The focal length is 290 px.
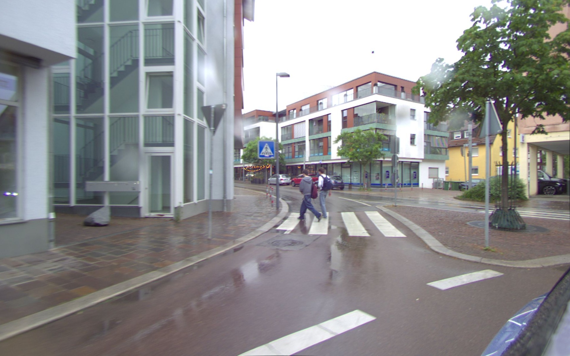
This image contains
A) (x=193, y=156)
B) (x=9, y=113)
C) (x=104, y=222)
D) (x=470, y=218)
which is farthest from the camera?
(x=193, y=156)

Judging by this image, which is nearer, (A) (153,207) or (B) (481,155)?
(A) (153,207)

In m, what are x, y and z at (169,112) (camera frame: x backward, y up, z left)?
(-9.69, 1.96, 3.68)

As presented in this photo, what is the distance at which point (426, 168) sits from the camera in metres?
36.8

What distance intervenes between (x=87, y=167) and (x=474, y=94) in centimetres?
1445

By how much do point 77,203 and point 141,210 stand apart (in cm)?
415

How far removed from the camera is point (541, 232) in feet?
24.0

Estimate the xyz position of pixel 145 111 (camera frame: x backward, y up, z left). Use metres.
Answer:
(-9.77, 2.00, 4.51)

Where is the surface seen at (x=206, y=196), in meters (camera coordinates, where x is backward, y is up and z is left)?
(-12.24, -0.89, 3.12)

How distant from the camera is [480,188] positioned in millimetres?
16508

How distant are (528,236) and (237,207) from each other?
9.96m

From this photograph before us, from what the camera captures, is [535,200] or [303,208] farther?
[535,200]

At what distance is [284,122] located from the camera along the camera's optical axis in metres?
47.7

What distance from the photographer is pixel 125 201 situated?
11160 mm

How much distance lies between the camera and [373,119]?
1279 inches

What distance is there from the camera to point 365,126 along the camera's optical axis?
3293 centimetres

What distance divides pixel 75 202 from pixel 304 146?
37471 mm

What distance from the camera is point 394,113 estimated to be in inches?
1327

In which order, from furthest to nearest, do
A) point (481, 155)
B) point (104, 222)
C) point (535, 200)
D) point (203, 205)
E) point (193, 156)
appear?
point (481, 155) → point (535, 200) → point (203, 205) → point (193, 156) → point (104, 222)

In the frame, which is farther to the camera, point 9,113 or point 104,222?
point 104,222

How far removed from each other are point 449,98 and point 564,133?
37.7 feet

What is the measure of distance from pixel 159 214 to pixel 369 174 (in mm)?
23586

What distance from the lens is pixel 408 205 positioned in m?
13.2
